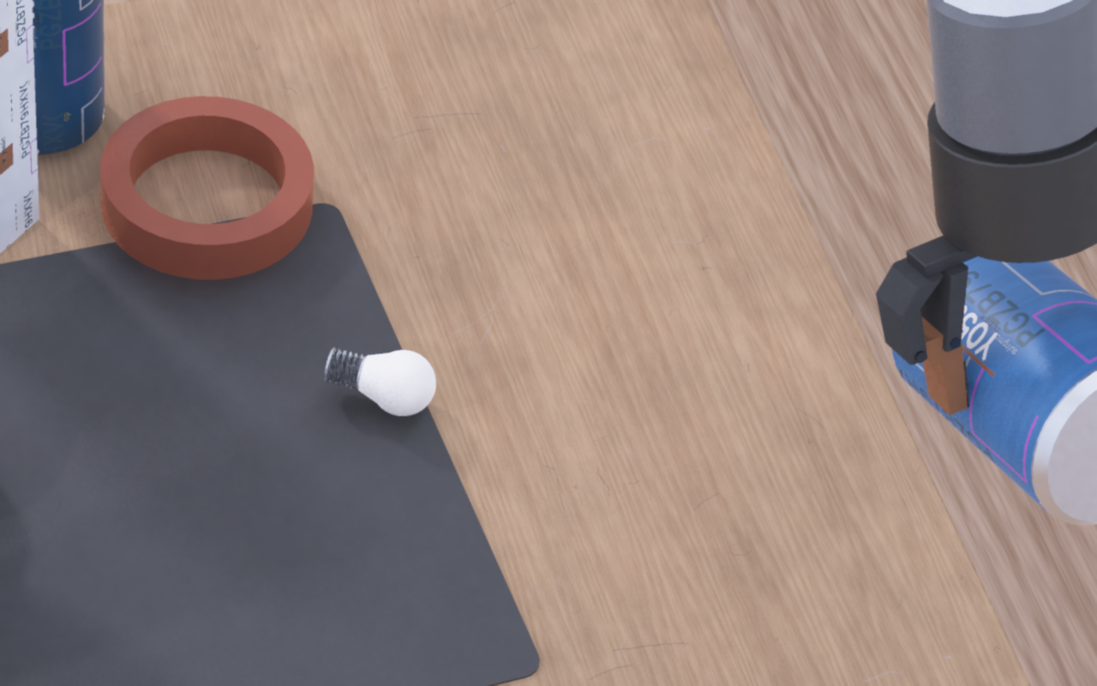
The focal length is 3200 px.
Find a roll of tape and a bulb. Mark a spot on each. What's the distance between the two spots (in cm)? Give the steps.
Roll of tape: pixel (206, 241), depth ~ 153.0 cm
Bulb: pixel (386, 378), depth ~ 147.8 cm
Gap across the image ~ 11.0 cm
Depth gap = 153.0 - 147.8 = 5.2 cm
Distance = sqrt(gap across the image**2 + depth gap**2) = sqrt(11.0**2 + 5.2**2) = 12.2 cm
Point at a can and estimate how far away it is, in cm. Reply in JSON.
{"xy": [1029, 382], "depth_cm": 120.1}
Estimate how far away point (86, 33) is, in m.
1.546
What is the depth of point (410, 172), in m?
1.611
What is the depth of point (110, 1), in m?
2.875
